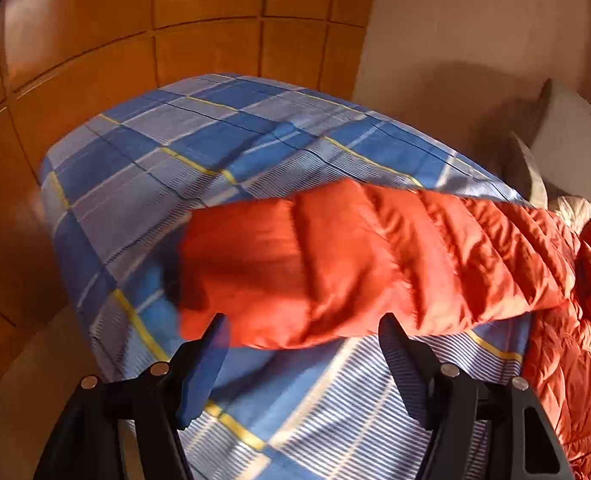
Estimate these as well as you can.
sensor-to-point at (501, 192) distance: 314 mm.
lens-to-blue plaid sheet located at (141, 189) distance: 259 mm.
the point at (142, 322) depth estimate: 158 mm.
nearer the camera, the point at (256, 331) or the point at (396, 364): The point at (396, 364).
